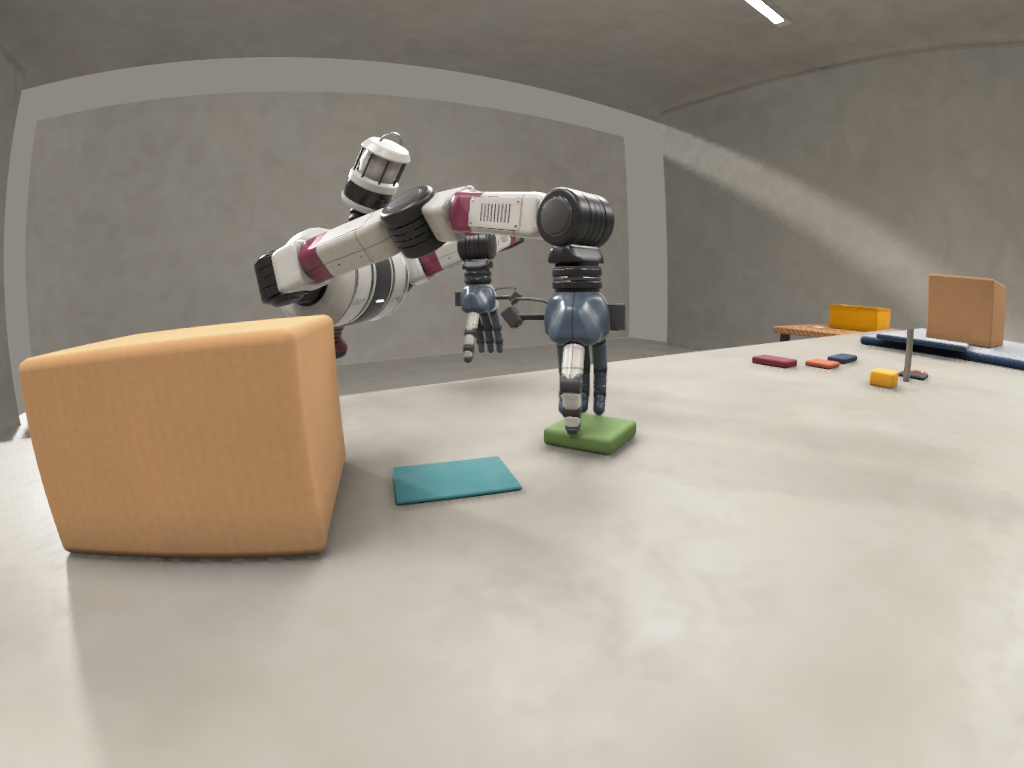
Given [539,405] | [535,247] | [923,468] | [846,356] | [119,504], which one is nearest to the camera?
[119,504]

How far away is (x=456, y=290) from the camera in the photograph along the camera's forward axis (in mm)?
7285

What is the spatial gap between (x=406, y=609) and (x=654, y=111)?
340.68 inches

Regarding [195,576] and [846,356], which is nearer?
[195,576]

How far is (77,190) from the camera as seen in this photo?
13.290ft

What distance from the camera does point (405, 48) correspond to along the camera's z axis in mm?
4689

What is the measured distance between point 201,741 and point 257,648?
74 mm

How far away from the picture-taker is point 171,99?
4490mm

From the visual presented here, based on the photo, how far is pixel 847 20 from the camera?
3023mm

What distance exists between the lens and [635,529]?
0.35 m

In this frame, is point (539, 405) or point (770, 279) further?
point (770, 279)

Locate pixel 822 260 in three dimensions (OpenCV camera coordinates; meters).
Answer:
(4.092, -1.628, 5.031)

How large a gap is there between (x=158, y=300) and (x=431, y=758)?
7001 mm

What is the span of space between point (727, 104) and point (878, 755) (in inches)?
309.72

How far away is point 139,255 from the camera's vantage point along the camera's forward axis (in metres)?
4.78

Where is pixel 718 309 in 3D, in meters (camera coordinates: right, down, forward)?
(3.226, -1.164, 6.712)

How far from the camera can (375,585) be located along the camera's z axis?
0.924ft

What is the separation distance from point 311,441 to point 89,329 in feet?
23.49

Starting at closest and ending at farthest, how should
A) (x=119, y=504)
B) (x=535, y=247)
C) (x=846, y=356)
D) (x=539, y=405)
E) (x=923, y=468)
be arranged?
(x=119, y=504), (x=923, y=468), (x=539, y=405), (x=846, y=356), (x=535, y=247)

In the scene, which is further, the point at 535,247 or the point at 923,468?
the point at 535,247

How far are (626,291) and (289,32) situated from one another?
294.08 inches

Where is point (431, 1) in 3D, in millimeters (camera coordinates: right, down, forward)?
(-849, -4033, 3686)

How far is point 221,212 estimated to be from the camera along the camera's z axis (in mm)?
5287
